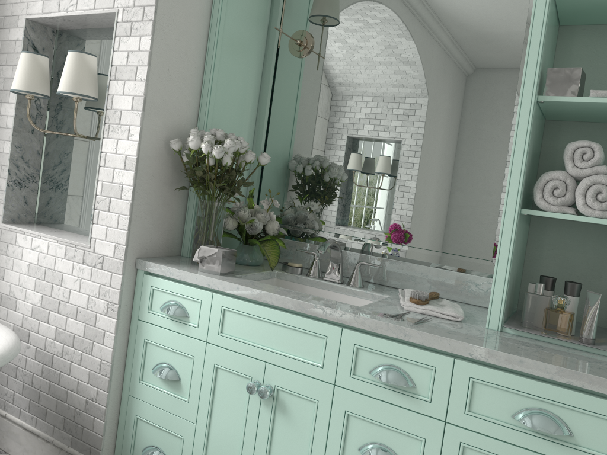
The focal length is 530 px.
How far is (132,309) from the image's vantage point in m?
2.43

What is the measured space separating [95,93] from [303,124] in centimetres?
105

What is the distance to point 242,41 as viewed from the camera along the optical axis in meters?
2.77

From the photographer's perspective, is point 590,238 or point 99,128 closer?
point 590,238

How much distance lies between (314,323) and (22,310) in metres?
1.65

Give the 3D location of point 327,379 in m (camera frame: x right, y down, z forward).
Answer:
(0.09, 0.64, 1.92)

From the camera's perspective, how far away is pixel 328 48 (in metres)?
2.78

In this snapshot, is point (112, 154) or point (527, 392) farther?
point (112, 154)

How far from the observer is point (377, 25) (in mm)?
2647

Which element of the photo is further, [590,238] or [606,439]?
[590,238]

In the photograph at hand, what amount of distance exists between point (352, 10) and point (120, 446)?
7.90ft

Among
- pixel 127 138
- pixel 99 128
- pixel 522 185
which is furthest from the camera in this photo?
pixel 99 128

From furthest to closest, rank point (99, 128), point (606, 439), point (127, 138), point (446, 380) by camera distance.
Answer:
point (99, 128)
point (127, 138)
point (446, 380)
point (606, 439)

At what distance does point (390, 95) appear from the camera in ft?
8.53

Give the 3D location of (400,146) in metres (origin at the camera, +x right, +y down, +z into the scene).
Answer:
(0.47, -0.29, 2.57)

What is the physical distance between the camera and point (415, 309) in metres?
2.04

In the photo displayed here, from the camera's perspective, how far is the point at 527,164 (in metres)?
1.95

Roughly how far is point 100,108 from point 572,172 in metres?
2.22

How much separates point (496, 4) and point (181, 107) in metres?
1.53

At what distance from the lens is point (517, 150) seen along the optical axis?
1.90 meters

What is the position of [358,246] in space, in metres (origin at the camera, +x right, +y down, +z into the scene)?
(0.28, 0.21, 2.64)

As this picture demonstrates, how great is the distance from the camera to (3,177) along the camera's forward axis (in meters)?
2.80

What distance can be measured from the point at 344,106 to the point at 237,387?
1464mm
